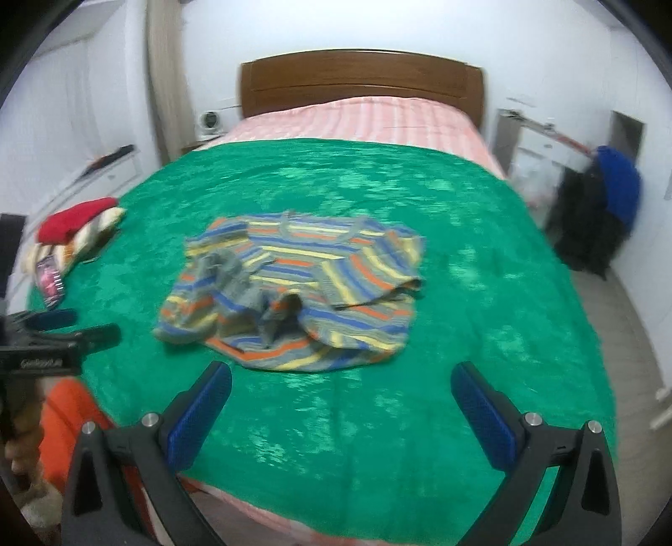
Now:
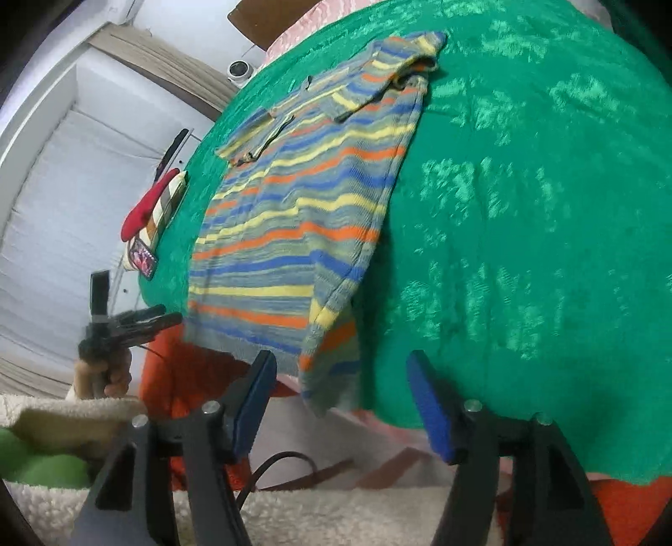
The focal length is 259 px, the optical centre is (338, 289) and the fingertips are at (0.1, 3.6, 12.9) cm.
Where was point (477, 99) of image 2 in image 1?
[438, 334]
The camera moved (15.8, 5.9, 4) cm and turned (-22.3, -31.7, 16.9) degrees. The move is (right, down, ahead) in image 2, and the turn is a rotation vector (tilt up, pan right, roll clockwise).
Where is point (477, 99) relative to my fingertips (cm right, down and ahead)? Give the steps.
In image 1: (438, 334)
Lens distortion: too large to triangulate
Estimated depth ≈ 14.8 cm
Right of the camera ≈ 11.5 cm
Down from the camera ≈ -15.7 cm
From the fingertips = (right, down, depth) - fingertips = (11.5, -15.7, 14.8) - (0.1, 3.6, 12.9) = (11.4, -19.3, 1.9) cm
Between the fingers? no
